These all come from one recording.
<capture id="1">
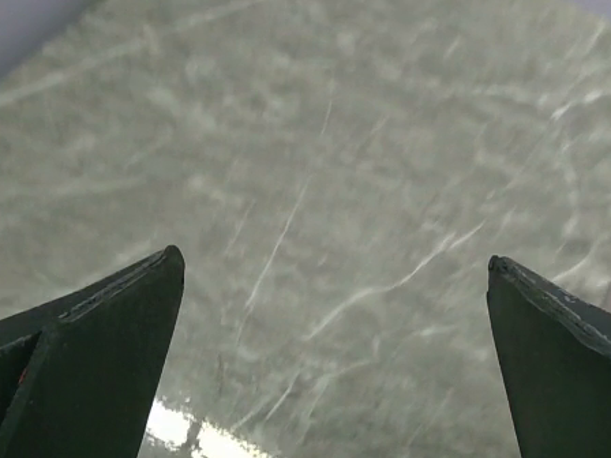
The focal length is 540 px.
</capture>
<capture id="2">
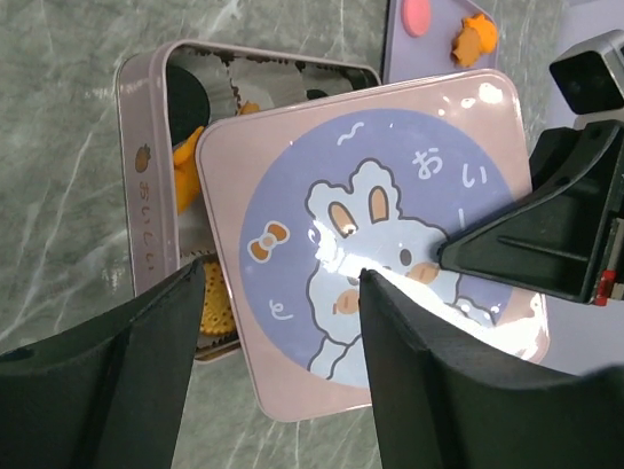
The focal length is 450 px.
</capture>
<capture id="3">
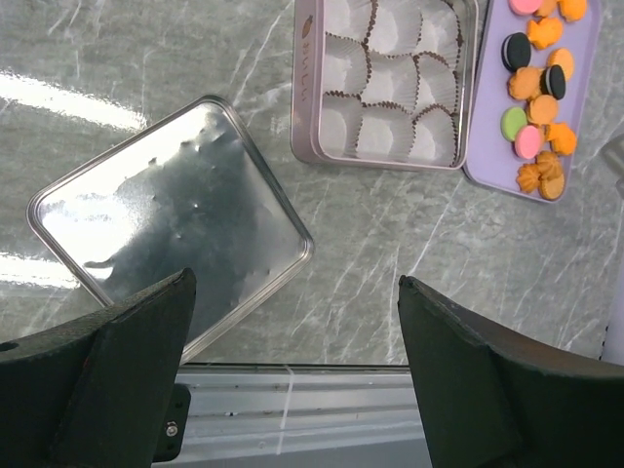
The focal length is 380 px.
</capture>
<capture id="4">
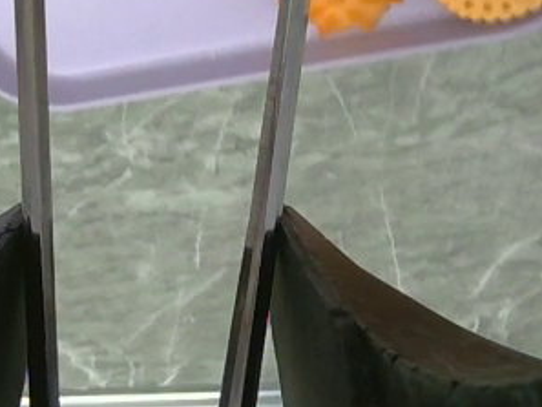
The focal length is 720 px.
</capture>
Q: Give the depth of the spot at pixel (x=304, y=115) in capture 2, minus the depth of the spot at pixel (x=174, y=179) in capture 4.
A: -82 mm
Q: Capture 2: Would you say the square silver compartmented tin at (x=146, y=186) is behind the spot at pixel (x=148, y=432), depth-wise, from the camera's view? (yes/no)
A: Yes
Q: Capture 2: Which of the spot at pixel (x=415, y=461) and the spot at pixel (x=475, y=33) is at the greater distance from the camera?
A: The spot at pixel (x=475, y=33)
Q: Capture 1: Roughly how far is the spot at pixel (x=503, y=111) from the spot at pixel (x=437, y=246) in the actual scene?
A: 134 mm
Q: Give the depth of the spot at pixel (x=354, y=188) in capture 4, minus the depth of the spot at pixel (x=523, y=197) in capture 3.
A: -224 mm
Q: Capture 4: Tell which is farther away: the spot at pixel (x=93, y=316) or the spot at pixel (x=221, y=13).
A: The spot at pixel (x=93, y=316)
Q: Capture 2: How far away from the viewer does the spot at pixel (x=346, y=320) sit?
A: 260 mm
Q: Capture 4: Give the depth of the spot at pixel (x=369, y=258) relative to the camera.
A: 358 mm
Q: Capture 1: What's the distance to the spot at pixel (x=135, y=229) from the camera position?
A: 285 mm
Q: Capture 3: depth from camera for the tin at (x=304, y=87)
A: 350 mm
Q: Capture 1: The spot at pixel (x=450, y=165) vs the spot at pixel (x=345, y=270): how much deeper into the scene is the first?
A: 49 mm
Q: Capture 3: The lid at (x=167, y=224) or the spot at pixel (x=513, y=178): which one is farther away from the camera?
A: The spot at pixel (x=513, y=178)
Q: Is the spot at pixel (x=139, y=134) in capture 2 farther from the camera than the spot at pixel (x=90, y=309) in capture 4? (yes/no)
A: No
